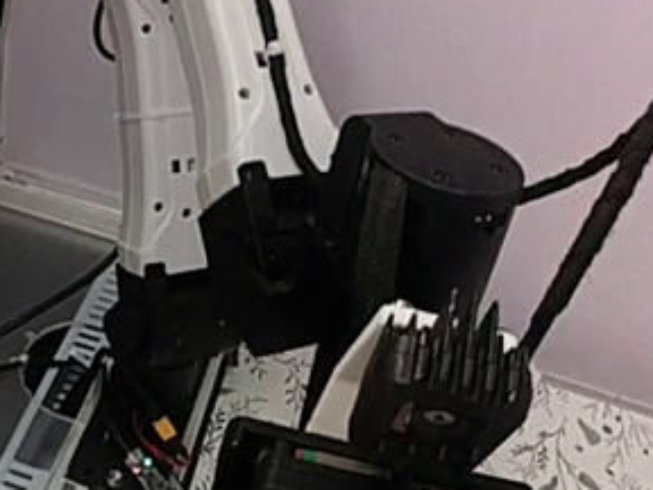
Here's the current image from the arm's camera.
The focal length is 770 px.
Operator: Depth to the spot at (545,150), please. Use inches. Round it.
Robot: I'd estimate 26 in.
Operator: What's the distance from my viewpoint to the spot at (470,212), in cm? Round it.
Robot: The depth is 25 cm.
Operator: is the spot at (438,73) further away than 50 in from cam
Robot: No.
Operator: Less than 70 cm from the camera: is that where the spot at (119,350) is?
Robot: Yes.
